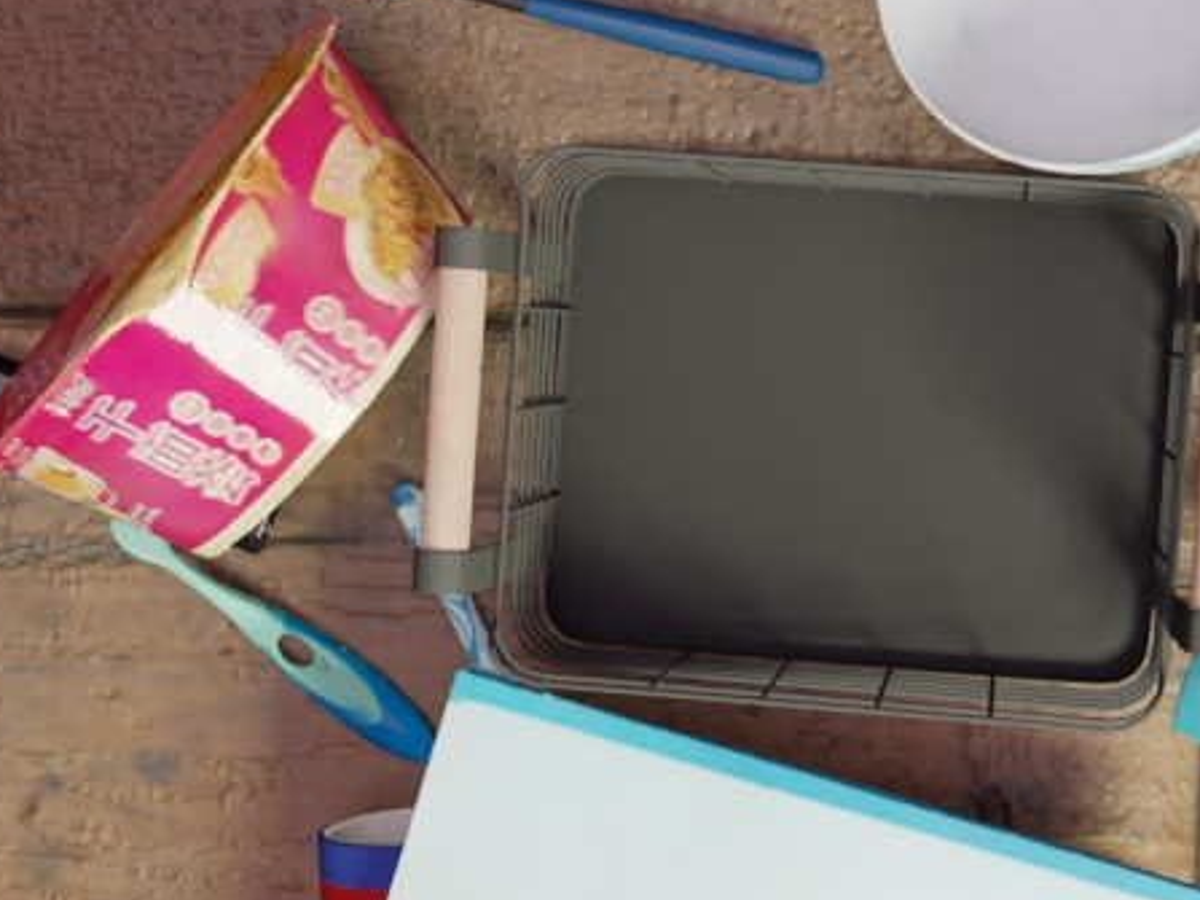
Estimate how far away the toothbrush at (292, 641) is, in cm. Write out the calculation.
Edge pixels: (119, 519), (428, 760)
Real span across the view ≈ 13.3 cm
Span in the image = √((428 − 119)² + (760 − 519)²) = 392 px
Focal length ≈ 2460 px
Distance = focal length × real span / span in the image = 2460 × 13.3 / 392 = 83.5 cm
